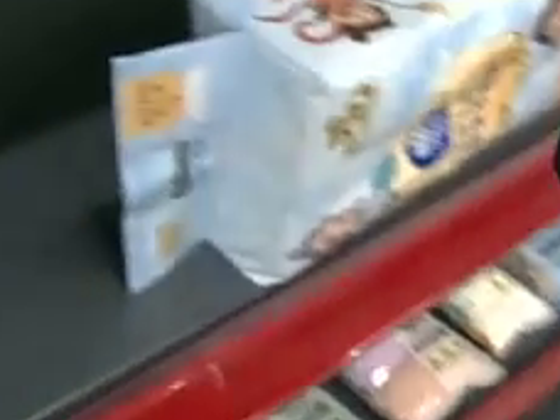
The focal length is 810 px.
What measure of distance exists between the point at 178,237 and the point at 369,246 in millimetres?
80

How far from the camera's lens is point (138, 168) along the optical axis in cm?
26.9

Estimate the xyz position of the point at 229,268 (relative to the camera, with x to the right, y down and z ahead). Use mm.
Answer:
(-21, 23, 319)

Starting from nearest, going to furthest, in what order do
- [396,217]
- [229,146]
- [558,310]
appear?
[229,146], [396,217], [558,310]

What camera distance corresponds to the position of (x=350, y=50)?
9.89 inches

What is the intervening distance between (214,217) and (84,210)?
0.204 feet

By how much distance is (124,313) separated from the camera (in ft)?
0.977

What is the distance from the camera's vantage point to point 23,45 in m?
0.410

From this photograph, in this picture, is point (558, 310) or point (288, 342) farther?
point (558, 310)

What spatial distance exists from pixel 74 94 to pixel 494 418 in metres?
0.550

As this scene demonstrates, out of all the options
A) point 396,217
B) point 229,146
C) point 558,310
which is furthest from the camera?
point 558,310

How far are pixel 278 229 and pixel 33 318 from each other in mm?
97

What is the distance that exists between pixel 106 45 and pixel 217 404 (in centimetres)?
21.2

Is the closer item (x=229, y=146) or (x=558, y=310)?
(x=229, y=146)

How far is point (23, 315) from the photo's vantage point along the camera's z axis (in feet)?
0.961

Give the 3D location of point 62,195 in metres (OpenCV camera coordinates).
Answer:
(-0.094, -0.006, 0.339)

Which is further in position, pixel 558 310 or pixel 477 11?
pixel 558 310

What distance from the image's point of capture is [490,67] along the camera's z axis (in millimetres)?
315

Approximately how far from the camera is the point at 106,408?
0.898ft

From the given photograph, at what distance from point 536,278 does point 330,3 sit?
647mm

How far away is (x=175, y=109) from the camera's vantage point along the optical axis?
0.859 ft

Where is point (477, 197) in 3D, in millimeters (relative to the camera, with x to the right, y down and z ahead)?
(87, -6, 370)

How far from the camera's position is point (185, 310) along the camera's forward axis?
0.302 meters
